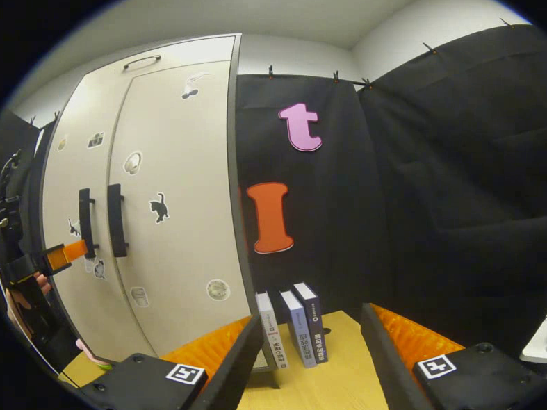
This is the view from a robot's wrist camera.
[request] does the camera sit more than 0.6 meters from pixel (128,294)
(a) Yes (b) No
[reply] b
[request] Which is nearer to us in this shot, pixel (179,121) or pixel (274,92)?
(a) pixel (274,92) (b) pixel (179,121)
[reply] b
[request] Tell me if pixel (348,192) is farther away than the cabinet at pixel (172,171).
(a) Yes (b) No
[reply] a
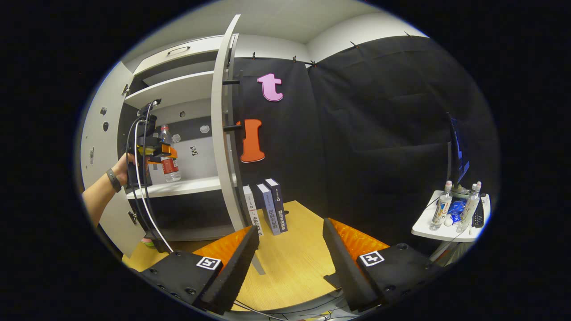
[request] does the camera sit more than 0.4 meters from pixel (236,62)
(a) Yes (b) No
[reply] a
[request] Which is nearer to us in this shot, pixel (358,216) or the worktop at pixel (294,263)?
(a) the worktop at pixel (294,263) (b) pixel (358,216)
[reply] a
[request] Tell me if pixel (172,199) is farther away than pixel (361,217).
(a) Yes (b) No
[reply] b
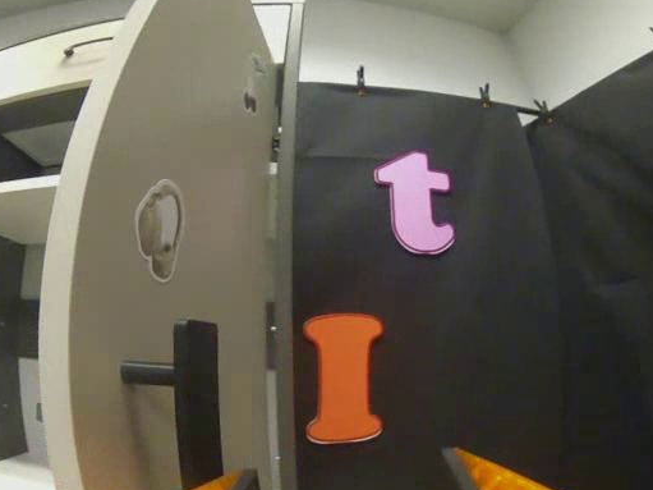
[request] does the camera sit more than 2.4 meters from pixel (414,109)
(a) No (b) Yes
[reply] a
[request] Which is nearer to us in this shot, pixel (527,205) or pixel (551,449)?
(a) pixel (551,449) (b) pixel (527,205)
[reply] a
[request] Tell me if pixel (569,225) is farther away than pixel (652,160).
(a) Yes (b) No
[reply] a
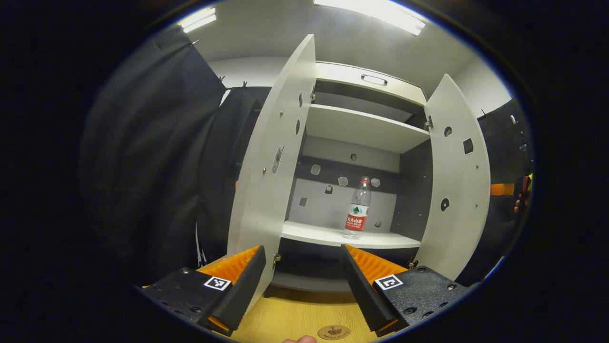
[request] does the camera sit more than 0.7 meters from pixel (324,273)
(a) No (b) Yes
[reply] a
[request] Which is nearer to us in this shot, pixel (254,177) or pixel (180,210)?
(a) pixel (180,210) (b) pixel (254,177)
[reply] b
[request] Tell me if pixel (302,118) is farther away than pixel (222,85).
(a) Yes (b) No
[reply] b
